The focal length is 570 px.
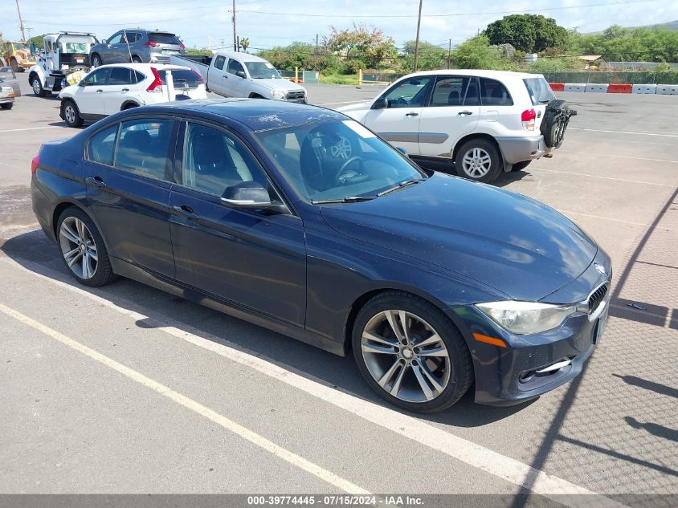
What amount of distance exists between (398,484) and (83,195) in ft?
11.9

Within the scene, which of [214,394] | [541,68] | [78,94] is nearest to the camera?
[214,394]

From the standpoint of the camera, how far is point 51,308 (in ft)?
15.7

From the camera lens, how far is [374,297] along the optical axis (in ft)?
11.1

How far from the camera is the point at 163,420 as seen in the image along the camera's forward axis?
333 cm

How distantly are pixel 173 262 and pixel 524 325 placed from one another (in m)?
2.63

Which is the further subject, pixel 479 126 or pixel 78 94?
pixel 78 94

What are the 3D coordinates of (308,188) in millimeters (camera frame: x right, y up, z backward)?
(-208, 437, -3856)

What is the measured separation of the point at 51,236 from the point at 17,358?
1.80m

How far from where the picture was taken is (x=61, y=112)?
1596 centimetres

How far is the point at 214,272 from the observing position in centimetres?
411

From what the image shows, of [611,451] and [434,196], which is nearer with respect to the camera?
[611,451]

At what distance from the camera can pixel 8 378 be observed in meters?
3.75

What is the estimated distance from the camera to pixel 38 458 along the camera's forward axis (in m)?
3.01

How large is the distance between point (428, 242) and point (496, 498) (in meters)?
1.40

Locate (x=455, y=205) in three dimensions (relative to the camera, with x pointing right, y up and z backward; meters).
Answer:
(0.80, 0.34, -3.97)

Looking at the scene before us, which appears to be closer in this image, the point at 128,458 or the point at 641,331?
the point at 128,458

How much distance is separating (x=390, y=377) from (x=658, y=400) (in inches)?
66.5

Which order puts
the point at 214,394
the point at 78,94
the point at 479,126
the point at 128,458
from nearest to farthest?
the point at 128,458
the point at 214,394
the point at 479,126
the point at 78,94

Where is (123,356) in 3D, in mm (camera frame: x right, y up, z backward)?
(-1516, -723, -4032)

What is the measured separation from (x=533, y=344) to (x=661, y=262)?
3.82 m

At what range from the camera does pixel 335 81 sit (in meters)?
47.1

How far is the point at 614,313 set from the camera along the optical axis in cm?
480
